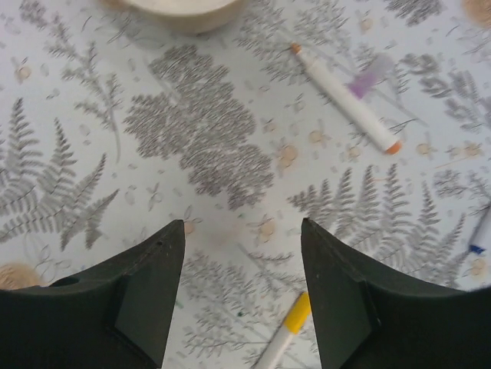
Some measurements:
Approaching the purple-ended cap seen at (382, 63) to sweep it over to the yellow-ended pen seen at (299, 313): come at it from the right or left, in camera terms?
Right
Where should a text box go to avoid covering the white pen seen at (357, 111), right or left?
Left
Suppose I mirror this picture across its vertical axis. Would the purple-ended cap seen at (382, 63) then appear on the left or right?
Left
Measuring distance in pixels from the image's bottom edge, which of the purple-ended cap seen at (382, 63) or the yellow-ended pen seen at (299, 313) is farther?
The purple-ended cap
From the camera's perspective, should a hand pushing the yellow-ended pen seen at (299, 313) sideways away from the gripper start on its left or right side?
Left
